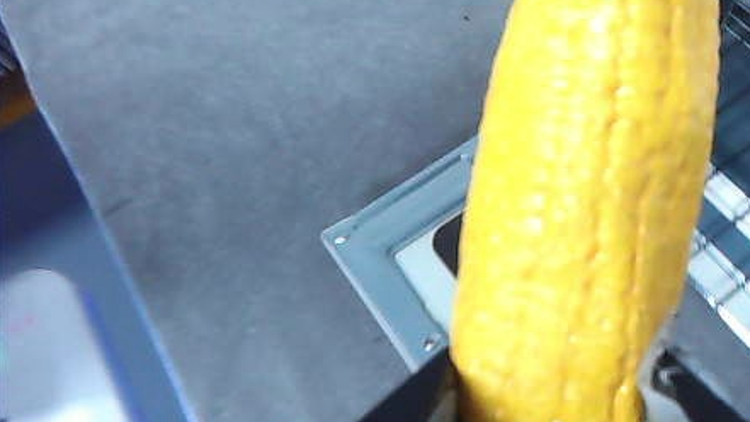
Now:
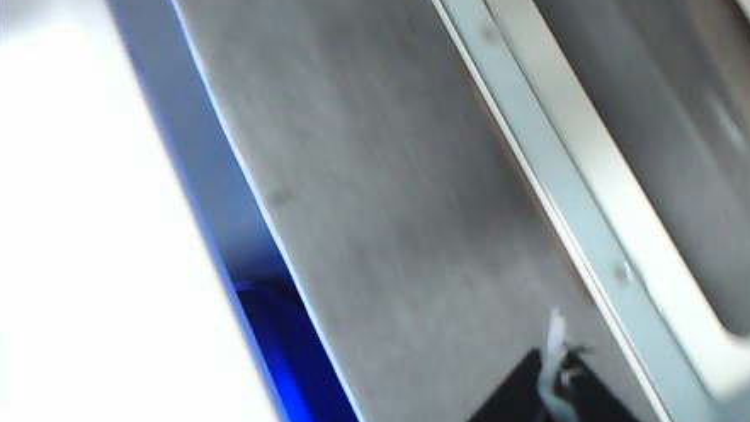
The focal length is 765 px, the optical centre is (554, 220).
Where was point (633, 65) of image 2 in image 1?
hidden
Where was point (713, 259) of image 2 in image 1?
out of view
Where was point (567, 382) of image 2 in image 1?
on the gripper
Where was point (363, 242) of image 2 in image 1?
out of view
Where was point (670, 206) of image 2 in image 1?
out of view
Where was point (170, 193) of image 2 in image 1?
out of view
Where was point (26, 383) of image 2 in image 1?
out of view
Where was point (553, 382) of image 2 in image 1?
on the gripper
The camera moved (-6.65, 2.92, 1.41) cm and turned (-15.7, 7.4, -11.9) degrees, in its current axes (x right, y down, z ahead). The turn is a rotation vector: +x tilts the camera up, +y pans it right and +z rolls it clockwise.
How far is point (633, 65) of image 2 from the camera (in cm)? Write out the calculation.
Same point in image 1: hidden, so can't triangulate
Estimated depth ≈ 38.1 cm
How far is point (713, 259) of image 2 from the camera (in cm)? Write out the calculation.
Same point in image 1: out of view, so can't triangulate
Estimated depth ≈ 36.3 cm
